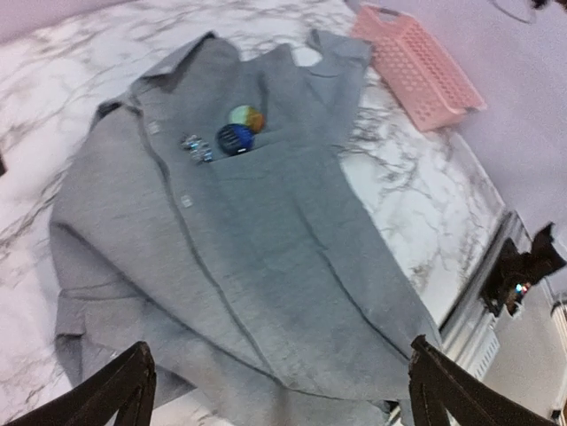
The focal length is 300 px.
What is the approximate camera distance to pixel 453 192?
0.49 m

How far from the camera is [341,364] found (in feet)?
0.84

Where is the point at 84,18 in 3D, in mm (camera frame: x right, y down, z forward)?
(-318, -307, 350)

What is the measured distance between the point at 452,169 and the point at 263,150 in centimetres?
38.3

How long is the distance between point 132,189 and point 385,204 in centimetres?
32.5

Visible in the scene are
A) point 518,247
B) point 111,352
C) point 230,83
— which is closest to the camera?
point 111,352

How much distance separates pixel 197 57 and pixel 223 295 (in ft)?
0.88

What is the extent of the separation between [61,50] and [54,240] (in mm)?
306

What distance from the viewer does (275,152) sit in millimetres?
368

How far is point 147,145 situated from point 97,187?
6.9 centimetres

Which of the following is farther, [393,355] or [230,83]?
[230,83]

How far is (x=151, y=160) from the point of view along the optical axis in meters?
0.27

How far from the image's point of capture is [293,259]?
321 millimetres

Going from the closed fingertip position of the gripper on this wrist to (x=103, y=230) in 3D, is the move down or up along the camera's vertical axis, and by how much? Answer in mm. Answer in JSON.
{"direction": "up", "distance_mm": 35}

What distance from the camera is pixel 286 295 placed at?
0.973 ft

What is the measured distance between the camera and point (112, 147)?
0.25 meters

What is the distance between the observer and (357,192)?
0.40 metres

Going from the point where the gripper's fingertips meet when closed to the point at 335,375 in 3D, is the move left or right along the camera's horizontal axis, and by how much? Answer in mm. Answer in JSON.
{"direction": "right", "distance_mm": 49}

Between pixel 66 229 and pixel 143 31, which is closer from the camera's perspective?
pixel 66 229

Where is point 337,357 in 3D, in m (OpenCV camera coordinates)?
(0.054, 0.143, 0.263)

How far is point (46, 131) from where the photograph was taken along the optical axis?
0.27 metres

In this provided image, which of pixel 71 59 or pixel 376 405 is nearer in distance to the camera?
pixel 376 405

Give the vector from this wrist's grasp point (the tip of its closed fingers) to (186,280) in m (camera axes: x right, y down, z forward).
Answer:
(-0.078, 0.007, 0.143)

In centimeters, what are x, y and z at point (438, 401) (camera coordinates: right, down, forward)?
(5.1, 6.3, 7.5)

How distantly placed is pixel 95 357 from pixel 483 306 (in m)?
0.57

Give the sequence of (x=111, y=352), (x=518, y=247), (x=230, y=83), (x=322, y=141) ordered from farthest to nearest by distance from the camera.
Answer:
1. (x=518, y=247)
2. (x=322, y=141)
3. (x=230, y=83)
4. (x=111, y=352)

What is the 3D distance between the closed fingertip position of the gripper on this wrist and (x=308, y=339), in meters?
0.18
